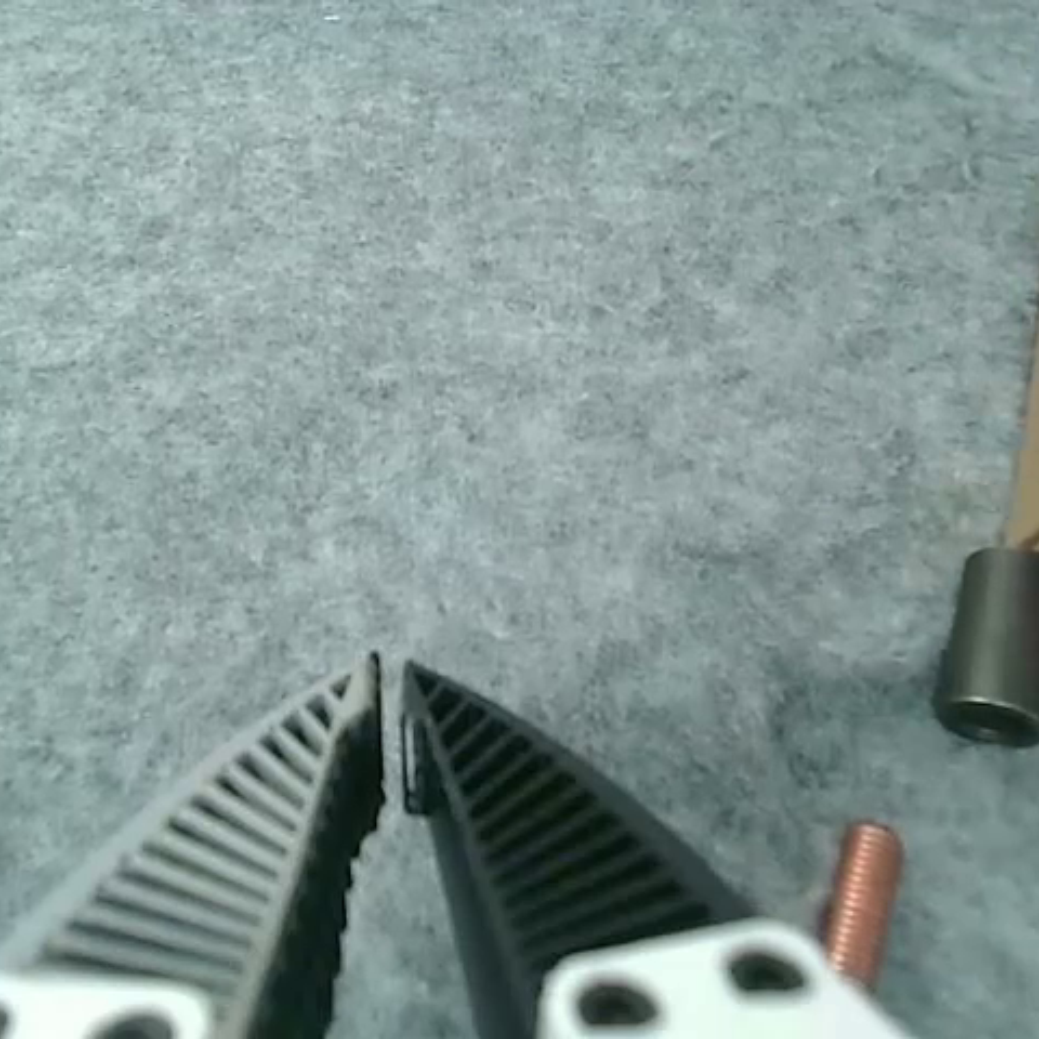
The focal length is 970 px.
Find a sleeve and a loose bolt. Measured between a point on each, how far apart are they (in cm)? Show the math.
Sleeve: pixel (1003, 643), depth: about 17.7 cm
Loose bolt: pixel (862, 901), depth: about 16.2 cm
Difference in the image plane: about 5.1 cm
Depth difference = 17.7 - 16.2 = 1.5 cm
Total distance = sqrt(difference in the image plane^2 + depth difference^2) = sqrt(5.1^2 + 1.5^2) = 5.3 cm
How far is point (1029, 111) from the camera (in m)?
0.255
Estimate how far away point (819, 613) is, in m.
0.193
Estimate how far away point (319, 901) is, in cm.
9.7
